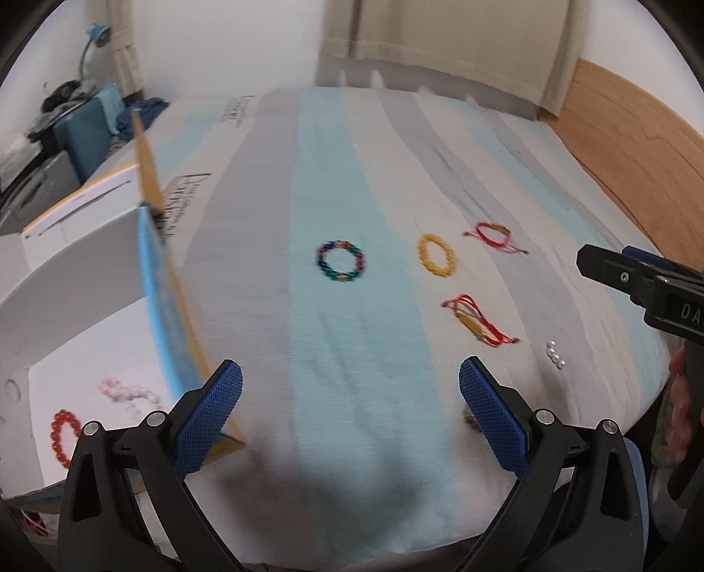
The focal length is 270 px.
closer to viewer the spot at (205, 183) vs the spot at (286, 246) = spot at (286, 246)
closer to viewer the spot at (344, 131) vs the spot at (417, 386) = spot at (417, 386)
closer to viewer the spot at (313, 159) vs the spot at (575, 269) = spot at (575, 269)
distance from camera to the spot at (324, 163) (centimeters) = 52.4
